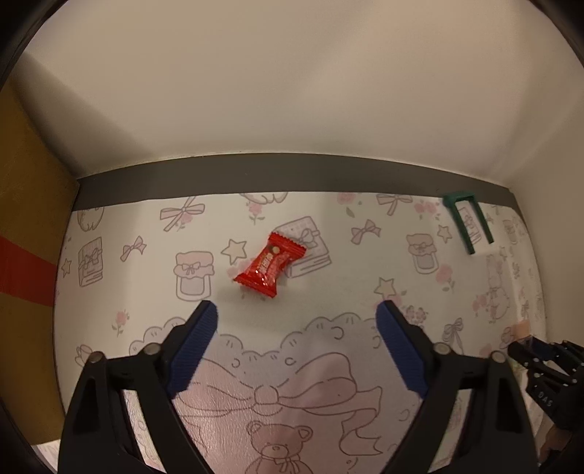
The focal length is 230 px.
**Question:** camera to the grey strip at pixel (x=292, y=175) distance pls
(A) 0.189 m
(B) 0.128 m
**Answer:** (A) 0.189 m

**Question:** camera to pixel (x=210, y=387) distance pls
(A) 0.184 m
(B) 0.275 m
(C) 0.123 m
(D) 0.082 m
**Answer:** (C) 0.123 m

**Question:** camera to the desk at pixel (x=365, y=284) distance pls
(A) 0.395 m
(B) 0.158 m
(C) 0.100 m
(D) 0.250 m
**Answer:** (B) 0.158 m

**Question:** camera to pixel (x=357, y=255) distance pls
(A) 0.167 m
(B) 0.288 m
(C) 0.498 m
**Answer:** (A) 0.167 m

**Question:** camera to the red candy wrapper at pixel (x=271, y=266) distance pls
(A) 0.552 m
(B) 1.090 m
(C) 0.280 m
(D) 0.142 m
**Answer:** (D) 0.142 m

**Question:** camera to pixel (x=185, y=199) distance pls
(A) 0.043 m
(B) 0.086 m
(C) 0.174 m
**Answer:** (C) 0.174 m

